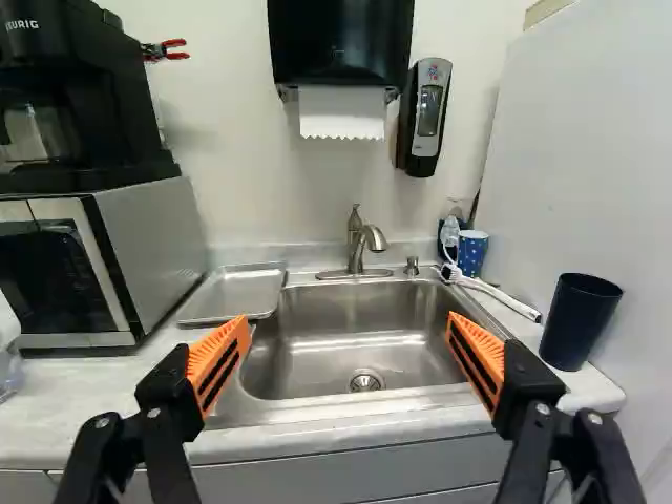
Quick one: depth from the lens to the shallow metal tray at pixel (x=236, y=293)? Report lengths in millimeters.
Close to 725 mm.
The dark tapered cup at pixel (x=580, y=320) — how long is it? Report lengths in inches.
I make the dark tapered cup at pixel (x=580, y=320) about 7 in.
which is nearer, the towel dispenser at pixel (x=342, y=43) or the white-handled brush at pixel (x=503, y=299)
I'd say the towel dispenser.
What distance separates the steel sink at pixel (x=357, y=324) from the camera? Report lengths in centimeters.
Around 83 cm.
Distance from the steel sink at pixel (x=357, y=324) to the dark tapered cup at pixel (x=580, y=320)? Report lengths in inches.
roughly 22 in
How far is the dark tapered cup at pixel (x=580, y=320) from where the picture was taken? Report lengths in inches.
Its depth is about 16 in.
